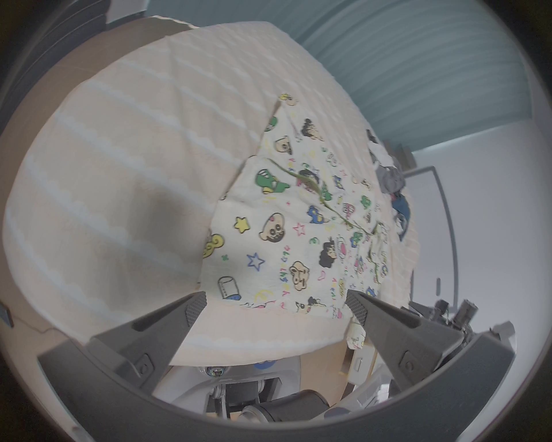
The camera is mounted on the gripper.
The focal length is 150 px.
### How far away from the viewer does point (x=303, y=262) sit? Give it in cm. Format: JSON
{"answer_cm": 23.4}

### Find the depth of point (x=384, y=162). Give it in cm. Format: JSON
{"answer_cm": 66.5}

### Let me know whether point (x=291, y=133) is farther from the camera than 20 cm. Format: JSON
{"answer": true}

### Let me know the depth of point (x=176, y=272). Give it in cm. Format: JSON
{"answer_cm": 13.4}

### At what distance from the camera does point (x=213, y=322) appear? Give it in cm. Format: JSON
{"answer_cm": 14.4}

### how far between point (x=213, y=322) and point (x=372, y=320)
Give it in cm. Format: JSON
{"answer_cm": 16.3}

